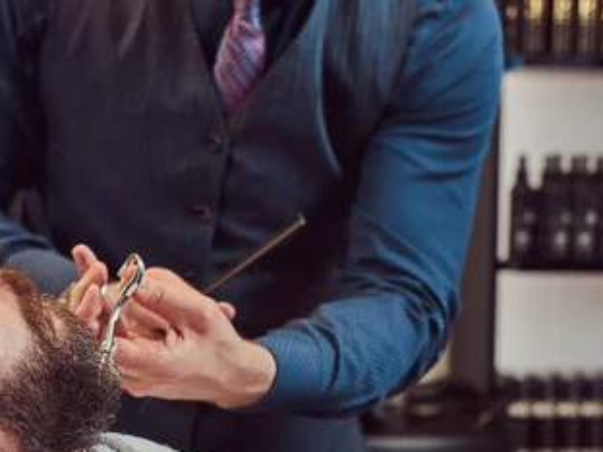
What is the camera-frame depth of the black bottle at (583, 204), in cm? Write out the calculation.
Edges: (583, 155), (585, 265)
Real size across the view ≈ 32.3 cm
Size in the image = √((585 − 583)² + (265 − 155)²) = 110 px
Focal length ≈ 1550 px
Depth = focal length × real size / size in the image = 1550 × 32.3 / 110 = 455.1 cm
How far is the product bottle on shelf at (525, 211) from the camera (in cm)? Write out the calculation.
Edges: (525, 157), (520, 267)
Real size across the view ≈ 32.2 cm
Size in the image = √((525 − 520)² + (267 − 157)²) = 110 px
Depth = focal length × real size / size in the image = 1550 × 32.2 / 110 = 453.7 cm
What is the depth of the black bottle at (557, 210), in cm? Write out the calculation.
Edges: (557, 155), (555, 266)
Real size across the view ≈ 32.4 cm
Size in the image = √((557 − 555)² + (266 − 155)²) = 111 px
Depth = focal length × real size / size in the image = 1550 × 32.4 / 111 = 452.4 cm
